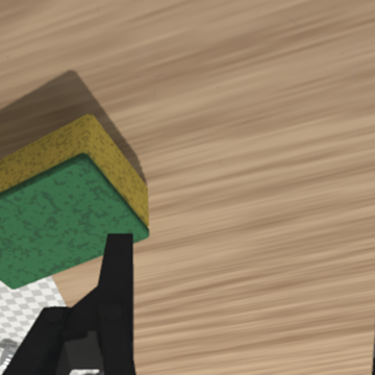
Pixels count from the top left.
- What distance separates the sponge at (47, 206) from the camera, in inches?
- about 8 in
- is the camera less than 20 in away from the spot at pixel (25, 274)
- yes
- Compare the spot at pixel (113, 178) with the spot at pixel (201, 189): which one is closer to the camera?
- the spot at pixel (113, 178)
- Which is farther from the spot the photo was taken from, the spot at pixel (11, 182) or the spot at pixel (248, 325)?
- the spot at pixel (248, 325)
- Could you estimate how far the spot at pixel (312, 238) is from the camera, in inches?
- about 12 in
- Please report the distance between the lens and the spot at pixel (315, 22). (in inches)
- about 8 in
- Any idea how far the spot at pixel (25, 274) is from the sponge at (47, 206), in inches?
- about 2 in
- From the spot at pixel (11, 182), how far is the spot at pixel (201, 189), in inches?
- about 4 in
